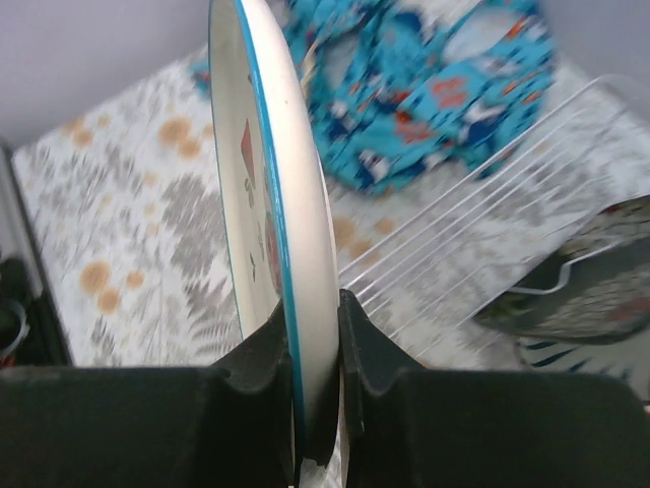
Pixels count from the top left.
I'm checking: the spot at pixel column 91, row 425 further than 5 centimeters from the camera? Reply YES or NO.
NO.
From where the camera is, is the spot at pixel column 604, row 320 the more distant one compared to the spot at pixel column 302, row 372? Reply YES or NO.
YES.
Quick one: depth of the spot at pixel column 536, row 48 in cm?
~47.7 centimeters.
